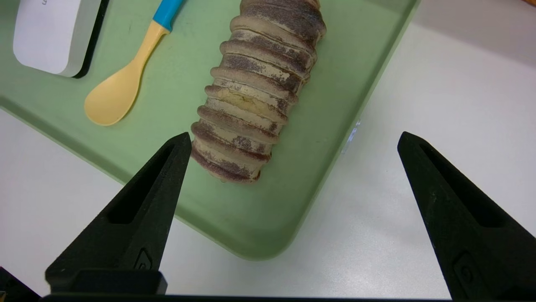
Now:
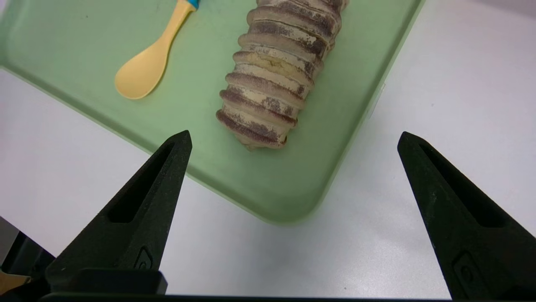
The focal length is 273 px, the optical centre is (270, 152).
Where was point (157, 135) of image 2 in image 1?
[131, 163]
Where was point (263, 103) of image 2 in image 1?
[233, 142]
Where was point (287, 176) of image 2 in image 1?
[262, 209]
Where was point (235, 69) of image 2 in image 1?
[207, 103]
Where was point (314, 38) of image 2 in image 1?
[287, 75]
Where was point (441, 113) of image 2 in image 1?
hidden
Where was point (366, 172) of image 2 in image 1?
[341, 207]
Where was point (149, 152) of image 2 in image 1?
[122, 182]
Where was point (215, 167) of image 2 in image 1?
[189, 198]
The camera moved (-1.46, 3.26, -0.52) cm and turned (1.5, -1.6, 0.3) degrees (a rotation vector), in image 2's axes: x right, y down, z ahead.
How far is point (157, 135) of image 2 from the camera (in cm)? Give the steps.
In image 1: (131, 163)
Lens distortion: small
Without the rotation = (131, 163) rotated by (-1.5, 1.6, -0.3) degrees = (140, 171)
Shift in y = 171 - 135 = 36 px
Pixels from centre = 171 - 152 = 19 px
Depth = (focal length * move down - pixels from centre * move ahead) / shift = (273 * 3.26 - 19 * (-0.52)) / 36 = (889.98 - (-9.88)) / 36 = 899.86 / 36 = 25.0 cm
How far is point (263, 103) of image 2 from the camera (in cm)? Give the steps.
In image 1: (233, 142)
Lens distortion: small
Without the rotation = (233, 142) rotated by (-1.5, 1.6, -0.3) degrees = (241, 149)
Shift in y = 149 - 103 = 46 px
Pixels from centre = 149 - 152 = -3 px
Depth = (focal length * move down - pixels from centre * move ahead) / shift = (273 * 3.26 - (-3) * (-0.52)) / 46 = (889.98 - 1.56) / 46 = 888.42 / 46 = 19.3 cm
